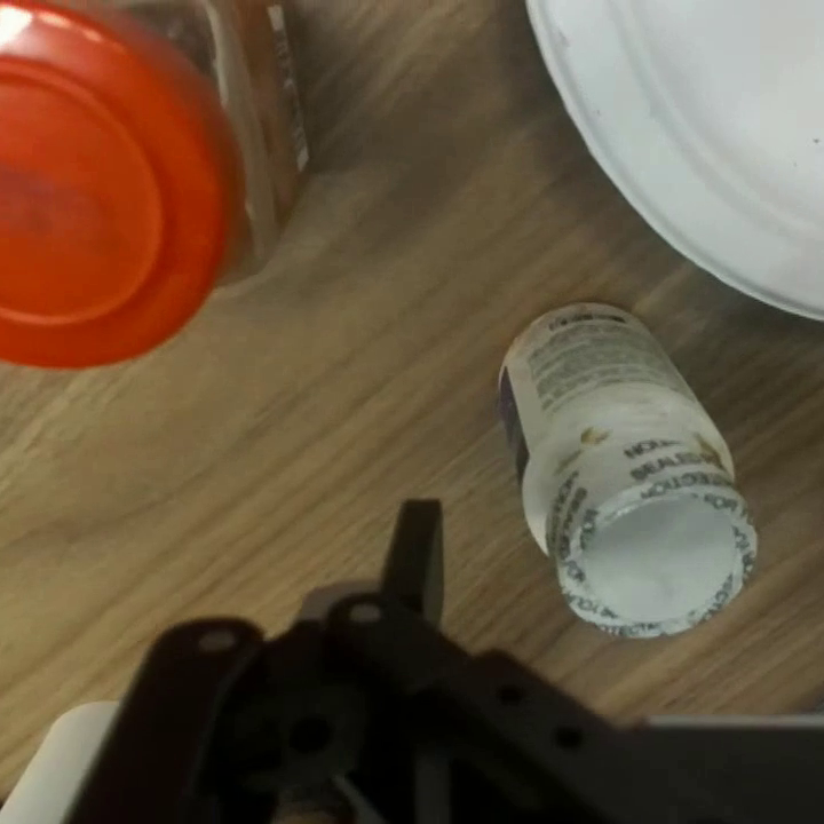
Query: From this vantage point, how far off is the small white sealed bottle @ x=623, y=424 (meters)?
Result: About 0.167 meters from the camera.
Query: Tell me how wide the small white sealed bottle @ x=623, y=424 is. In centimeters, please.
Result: roughly 4.4 centimeters
